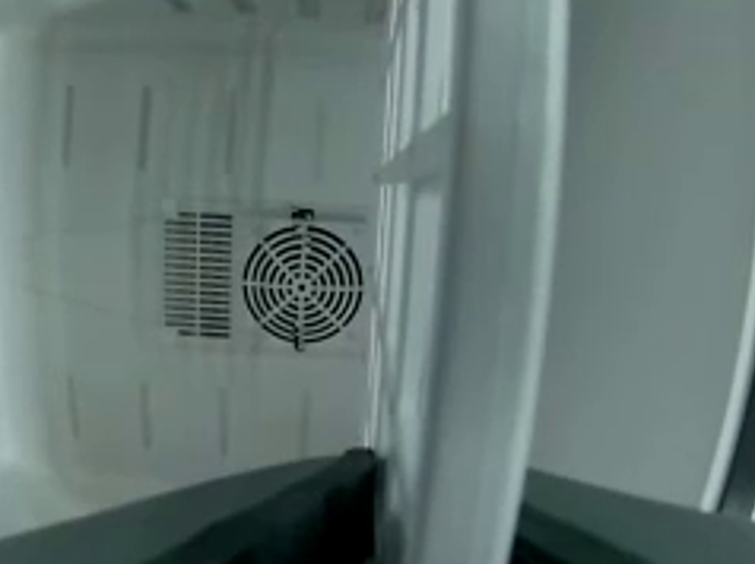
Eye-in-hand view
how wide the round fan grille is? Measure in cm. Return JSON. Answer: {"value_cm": 8.3}
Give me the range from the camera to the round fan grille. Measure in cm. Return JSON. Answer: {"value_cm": 32.3}
